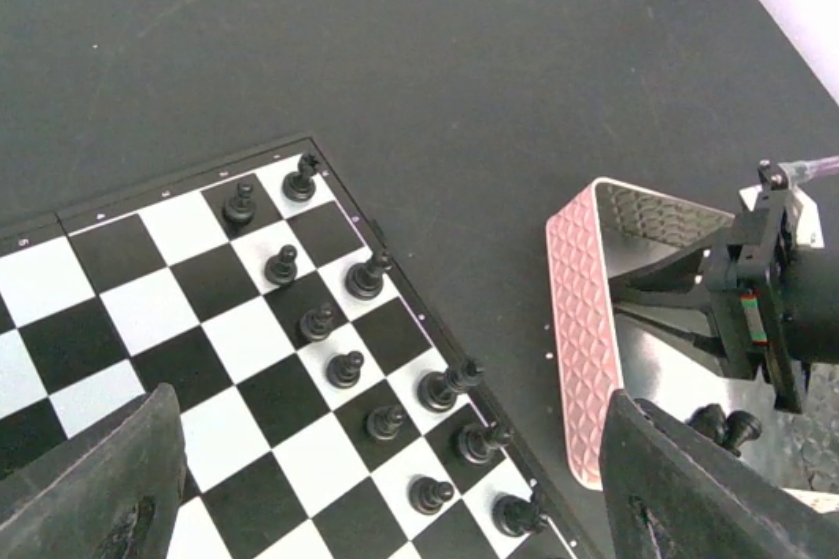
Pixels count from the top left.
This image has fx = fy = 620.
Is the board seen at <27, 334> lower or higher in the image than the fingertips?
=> higher
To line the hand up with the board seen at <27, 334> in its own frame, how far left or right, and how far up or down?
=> left by 0.149 m / down by 0.078 m
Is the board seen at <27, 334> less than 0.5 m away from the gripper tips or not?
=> yes
